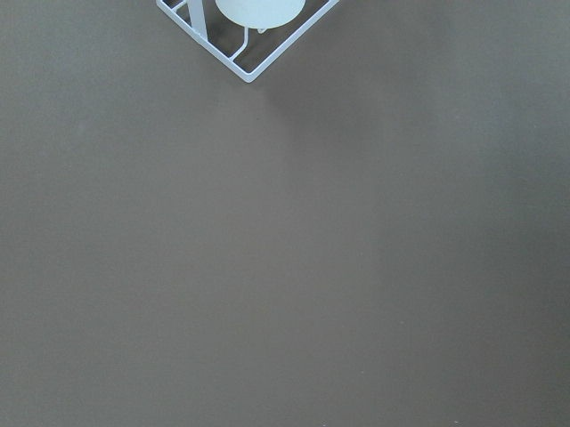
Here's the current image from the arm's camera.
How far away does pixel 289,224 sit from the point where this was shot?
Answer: 373 mm.
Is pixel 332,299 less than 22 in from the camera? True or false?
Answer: True.
